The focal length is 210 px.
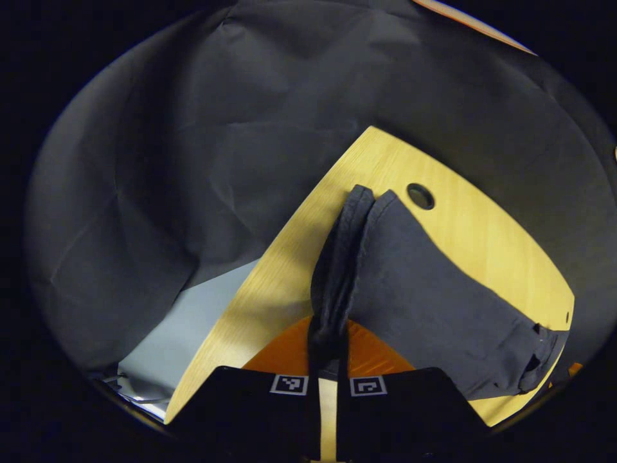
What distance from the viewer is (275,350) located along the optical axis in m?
0.090

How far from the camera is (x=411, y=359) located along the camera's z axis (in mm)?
136

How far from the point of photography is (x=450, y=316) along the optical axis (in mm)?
157

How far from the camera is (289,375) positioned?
2.63 inches

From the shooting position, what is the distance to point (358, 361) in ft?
0.258

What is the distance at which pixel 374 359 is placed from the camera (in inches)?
3.13

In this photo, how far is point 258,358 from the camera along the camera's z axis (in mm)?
81

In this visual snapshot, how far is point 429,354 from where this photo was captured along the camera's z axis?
138mm

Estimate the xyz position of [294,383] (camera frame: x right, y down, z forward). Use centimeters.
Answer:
(-0.8, 6.7, 5.9)

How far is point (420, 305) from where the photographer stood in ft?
0.528
